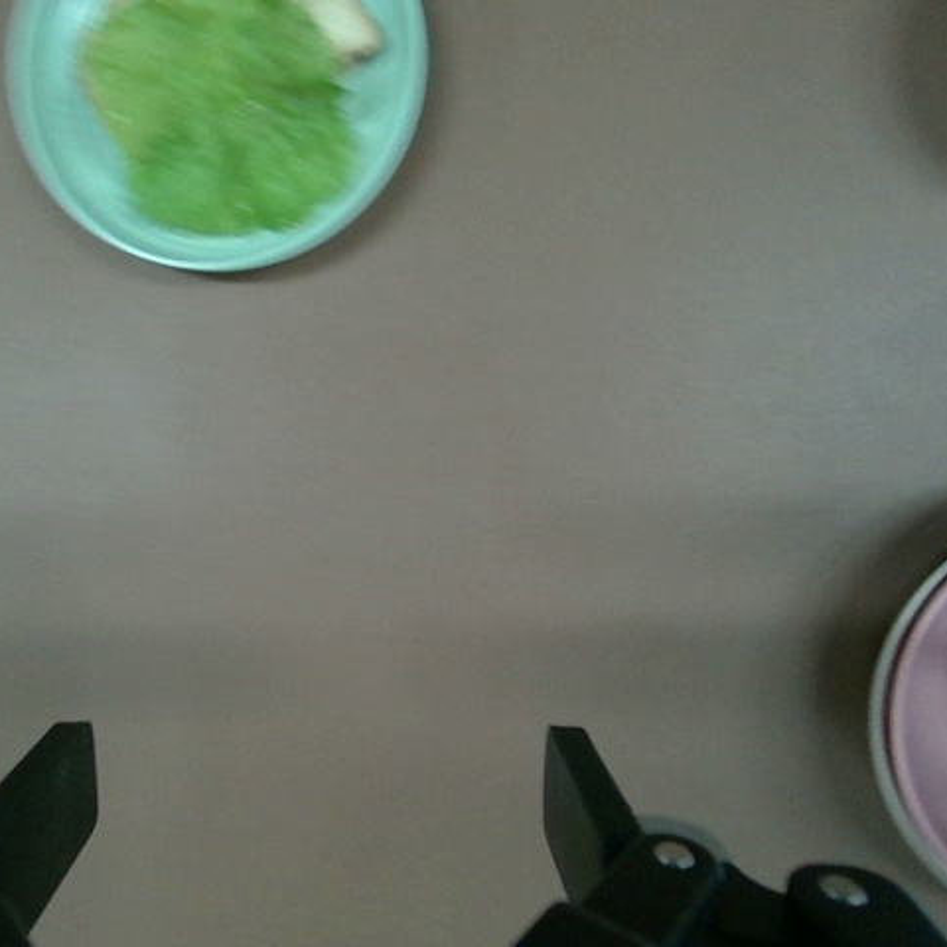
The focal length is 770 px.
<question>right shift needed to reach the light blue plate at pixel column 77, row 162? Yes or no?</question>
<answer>No</answer>
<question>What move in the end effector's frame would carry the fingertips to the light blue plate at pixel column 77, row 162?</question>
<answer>5.3 in left / 8.0 in up / 9.2 in forward</answer>
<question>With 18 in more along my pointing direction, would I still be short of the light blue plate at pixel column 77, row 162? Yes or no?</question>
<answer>No</answer>
